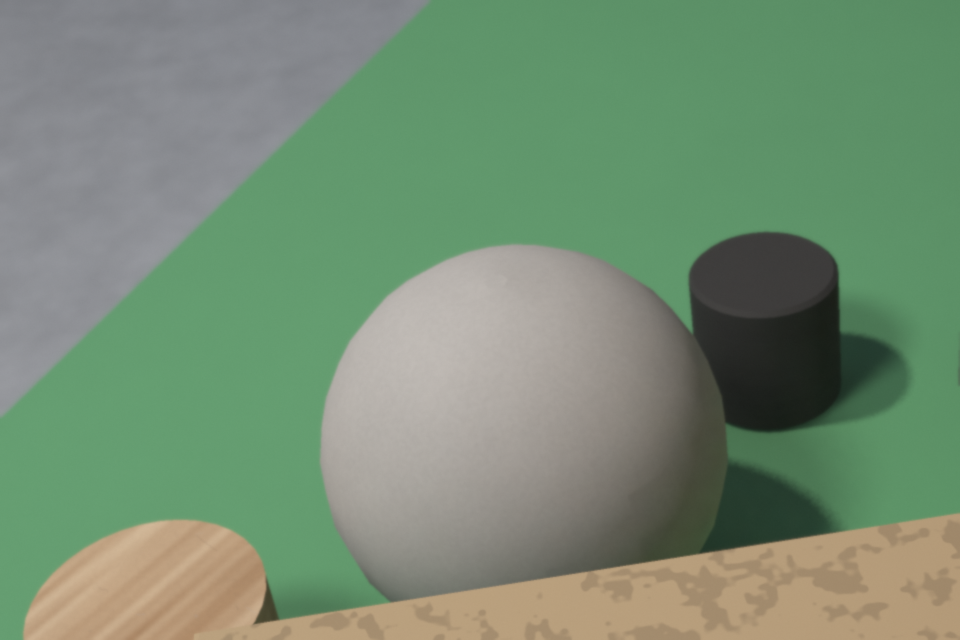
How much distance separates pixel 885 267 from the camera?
1.189 ft

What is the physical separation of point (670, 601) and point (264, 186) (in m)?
0.270

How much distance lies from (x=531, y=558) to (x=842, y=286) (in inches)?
5.39

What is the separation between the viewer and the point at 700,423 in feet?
0.852

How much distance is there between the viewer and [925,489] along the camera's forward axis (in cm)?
30.6

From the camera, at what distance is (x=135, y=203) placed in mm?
1965

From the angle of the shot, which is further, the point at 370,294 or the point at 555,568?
the point at 370,294

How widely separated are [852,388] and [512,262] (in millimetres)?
98

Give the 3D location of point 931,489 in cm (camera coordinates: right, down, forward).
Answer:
(8.2, 3.1, 30.5)

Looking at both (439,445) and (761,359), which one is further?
(761,359)

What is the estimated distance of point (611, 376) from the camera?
0.251 metres

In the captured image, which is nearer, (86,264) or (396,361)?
(396,361)

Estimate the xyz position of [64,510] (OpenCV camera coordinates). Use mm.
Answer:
(-82, 38, 335)

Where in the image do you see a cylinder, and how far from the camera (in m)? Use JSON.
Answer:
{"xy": [769, 327], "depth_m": 0.310}

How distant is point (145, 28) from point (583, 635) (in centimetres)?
227.8

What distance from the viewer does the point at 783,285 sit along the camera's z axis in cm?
31.4

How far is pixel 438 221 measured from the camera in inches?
15.87

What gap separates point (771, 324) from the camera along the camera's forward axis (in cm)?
30.9
